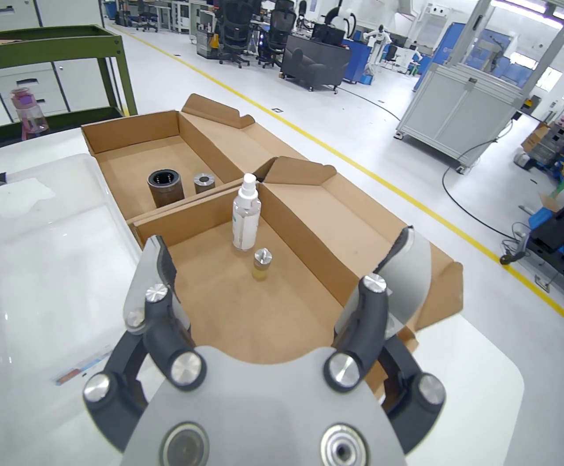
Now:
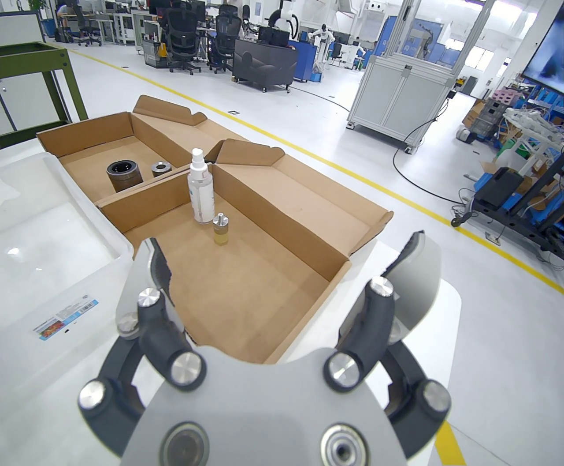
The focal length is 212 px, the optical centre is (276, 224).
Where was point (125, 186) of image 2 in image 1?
[165, 200]
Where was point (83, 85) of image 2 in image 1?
[135, 72]
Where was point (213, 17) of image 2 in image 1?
[267, 11]
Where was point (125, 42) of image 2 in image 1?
[180, 30]
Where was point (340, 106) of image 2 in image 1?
[390, 113]
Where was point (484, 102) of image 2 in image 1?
[549, 126]
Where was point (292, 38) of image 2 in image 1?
[347, 37]
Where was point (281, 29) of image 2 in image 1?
[337, 28]
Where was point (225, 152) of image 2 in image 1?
[276, 170]
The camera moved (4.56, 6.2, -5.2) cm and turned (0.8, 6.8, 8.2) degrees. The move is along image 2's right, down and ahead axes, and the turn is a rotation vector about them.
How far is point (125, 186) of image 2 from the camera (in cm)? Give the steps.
In image 1: (165, 200)
Lens distortion: small
Without the rotation = (165, 200) rotated by (-0.8, -6.8, -8.2) degrees = (129, 220)
Parallax in y = 220 - 186 = 34 px
Pixels from centre = 220 - 224 = -4 px
Depth = (focal length * move down - pixels from centre * move ahead) / parallax = (212 * 6.2 - (-4) * (-5.2)) / 34 = (1314.4 - 20.8) / 34 = 1293.6 / 34 = 38.0 cm
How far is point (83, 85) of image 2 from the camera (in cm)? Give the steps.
In image 1: (135, 72)
Lens distortion: too large to triangulate
Estimated depth ≈ 246.1 cm
